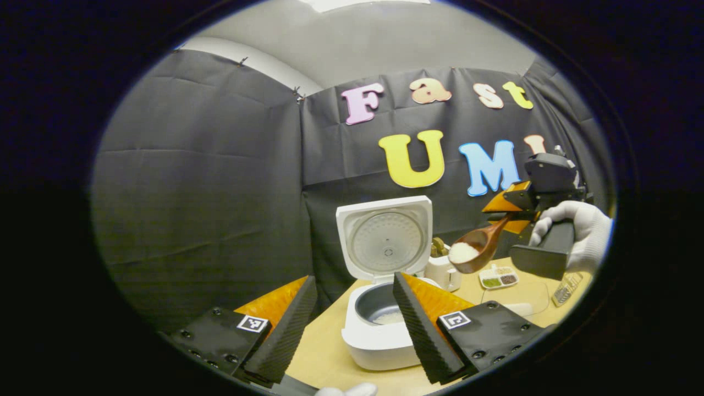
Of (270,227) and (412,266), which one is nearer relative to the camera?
(412,266)

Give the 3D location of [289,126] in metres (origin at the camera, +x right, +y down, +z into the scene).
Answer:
(-0.437, -0.577, 1.065)

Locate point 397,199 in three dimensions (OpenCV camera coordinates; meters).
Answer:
(0.122, -0.003, 0.456)

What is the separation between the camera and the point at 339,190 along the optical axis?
106.1cm

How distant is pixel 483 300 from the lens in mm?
394

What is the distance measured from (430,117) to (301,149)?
34.86 inches

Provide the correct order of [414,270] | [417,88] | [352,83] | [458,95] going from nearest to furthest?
[414,270], [458,95], [417,88], [352,83]

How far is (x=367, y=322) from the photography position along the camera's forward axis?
12.80 inches

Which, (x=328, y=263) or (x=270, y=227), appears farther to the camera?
(x=328, y=263)

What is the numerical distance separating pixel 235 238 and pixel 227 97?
832 millimetres

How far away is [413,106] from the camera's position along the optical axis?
896 mm

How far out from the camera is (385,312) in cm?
44.2

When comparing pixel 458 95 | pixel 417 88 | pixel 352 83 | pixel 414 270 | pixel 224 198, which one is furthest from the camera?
pixel 352 83

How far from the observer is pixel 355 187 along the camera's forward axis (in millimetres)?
1029

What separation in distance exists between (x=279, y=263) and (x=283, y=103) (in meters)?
1.206

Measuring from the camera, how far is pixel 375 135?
0.988 m

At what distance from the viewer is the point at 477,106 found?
726 millimetres

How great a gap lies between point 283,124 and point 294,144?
0.180 m

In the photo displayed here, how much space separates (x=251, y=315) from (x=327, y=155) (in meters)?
1.105

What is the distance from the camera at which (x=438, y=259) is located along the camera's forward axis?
1.877ft

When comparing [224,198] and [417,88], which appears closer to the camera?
[224,198]

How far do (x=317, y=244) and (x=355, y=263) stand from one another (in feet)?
2.157

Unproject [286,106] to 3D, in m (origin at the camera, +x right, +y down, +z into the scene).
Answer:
(-0.478, -0.768, 1.045)
